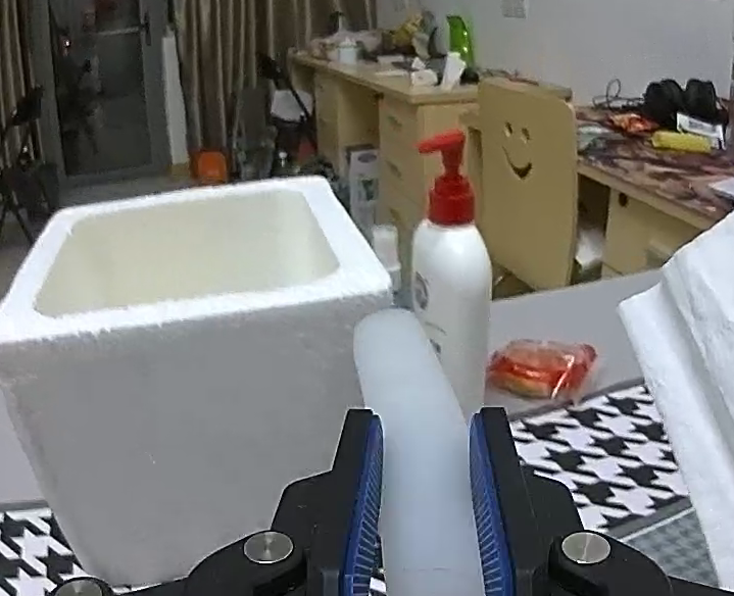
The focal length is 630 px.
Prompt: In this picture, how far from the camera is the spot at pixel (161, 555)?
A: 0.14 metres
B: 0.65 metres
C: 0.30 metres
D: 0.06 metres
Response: C

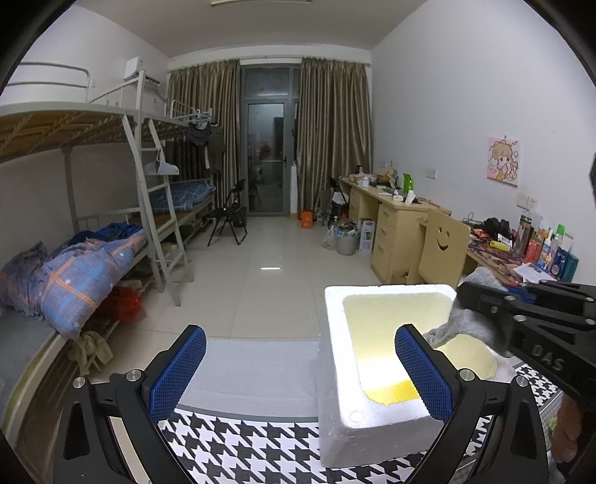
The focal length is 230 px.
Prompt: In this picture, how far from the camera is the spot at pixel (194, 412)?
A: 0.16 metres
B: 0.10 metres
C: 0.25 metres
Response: C

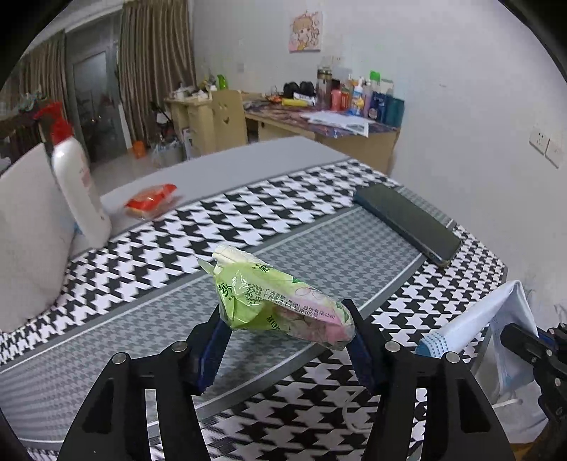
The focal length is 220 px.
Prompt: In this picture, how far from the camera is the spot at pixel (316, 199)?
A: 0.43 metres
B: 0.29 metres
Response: B

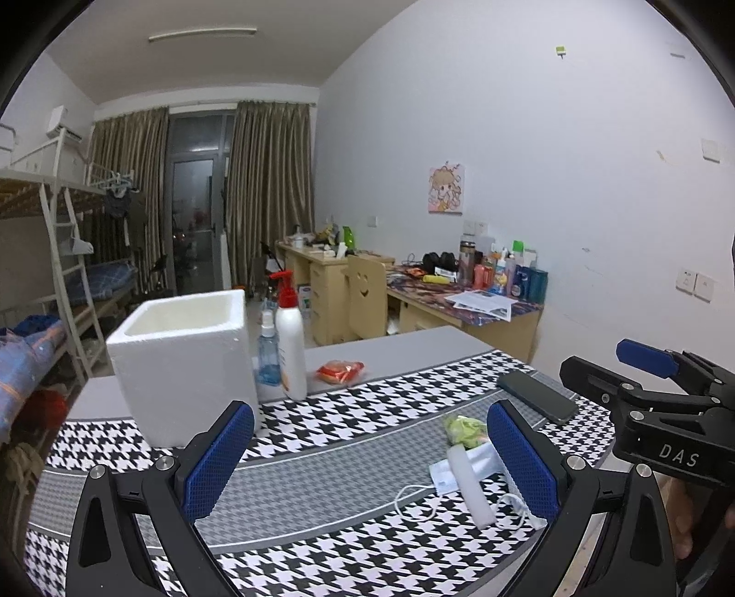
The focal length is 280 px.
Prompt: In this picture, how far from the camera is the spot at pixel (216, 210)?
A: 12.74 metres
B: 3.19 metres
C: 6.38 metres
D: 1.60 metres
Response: B

